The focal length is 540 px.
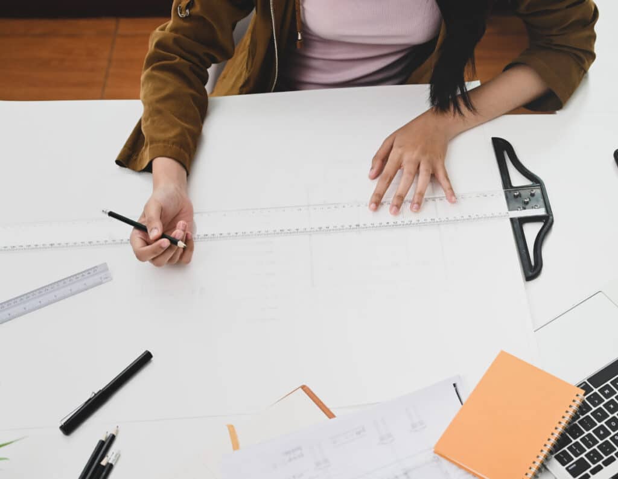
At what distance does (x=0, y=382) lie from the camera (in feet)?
2.43

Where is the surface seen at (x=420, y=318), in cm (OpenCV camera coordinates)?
(16, 11, 76)

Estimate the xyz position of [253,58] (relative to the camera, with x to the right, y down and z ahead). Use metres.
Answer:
(-0.10, -0.34, 1.02)

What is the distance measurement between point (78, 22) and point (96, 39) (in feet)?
0.44

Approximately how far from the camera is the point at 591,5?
0.92 m

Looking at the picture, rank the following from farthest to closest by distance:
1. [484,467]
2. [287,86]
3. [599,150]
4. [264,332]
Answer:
[287,86], [599,150], [264,332], [484,467]

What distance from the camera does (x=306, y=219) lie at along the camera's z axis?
0.86 m

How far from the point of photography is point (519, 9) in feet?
2.96

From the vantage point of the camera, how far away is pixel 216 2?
3.09ft

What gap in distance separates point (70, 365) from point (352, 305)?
1.31ft

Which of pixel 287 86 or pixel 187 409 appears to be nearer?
pixel 187 409

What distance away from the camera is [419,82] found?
1.10m

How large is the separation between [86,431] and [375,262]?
1.49ft

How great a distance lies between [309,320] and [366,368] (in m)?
0.10

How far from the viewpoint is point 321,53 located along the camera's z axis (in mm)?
1060

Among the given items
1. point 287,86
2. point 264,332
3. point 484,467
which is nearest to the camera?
point 484,467

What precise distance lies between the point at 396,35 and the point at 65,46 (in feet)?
4.97

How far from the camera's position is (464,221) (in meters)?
0.84

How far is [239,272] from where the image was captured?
32.0 inches

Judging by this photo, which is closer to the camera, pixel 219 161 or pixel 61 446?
pixel 61 446

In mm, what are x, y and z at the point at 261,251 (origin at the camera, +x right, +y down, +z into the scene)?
(-73, 18, 832)

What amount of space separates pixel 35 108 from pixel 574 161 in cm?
96
